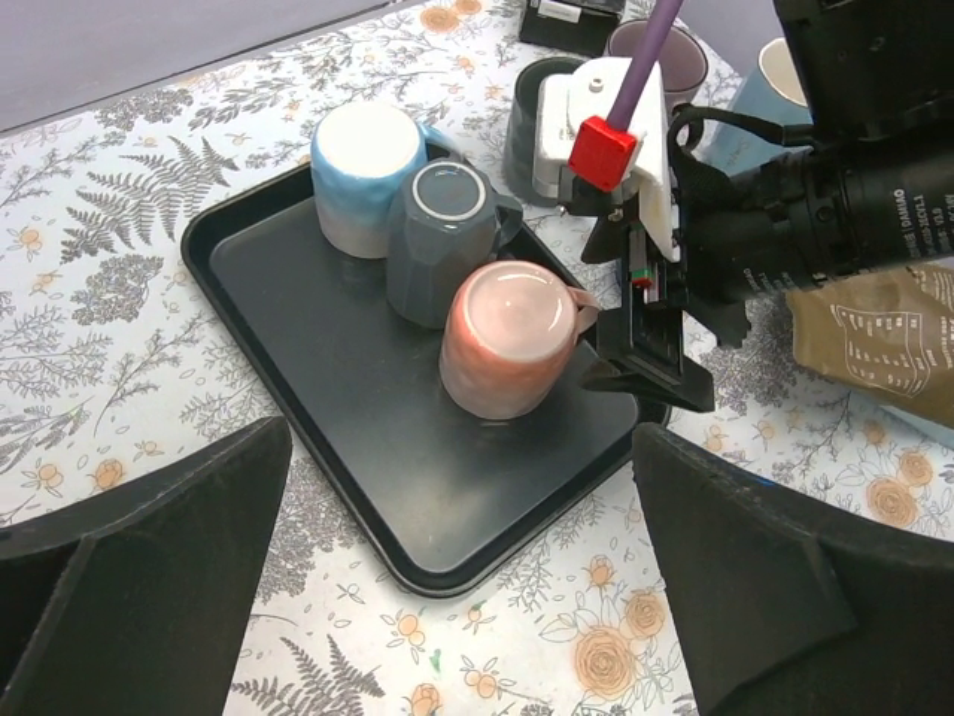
Operator: Would shifting the grey mug located at (452, 224) to the left, in the camera's view, reduce its clearance from the blue mug located at (769, 96)?
Robot: No
Operator: Would the blue mug located at (769, 96) appear on the left or right if this photo were shown unmirrored?
Robot: Right
Operator: Reading the image from its top edge downward, does the blue mug located at (769, 96) come after the grey mug located at (452, 224)?
Robot: No
